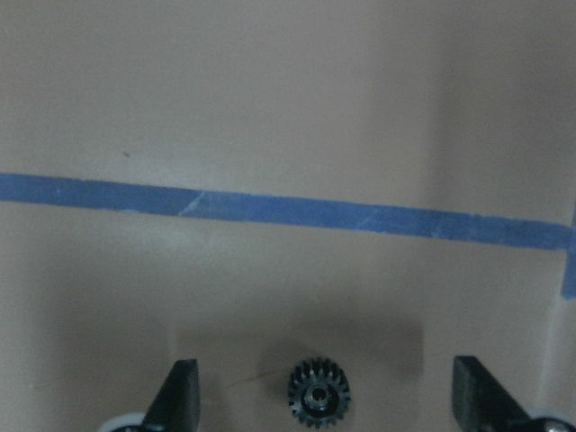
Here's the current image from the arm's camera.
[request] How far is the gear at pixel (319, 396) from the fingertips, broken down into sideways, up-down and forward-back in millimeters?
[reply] left by 2; down by 6; back by 10
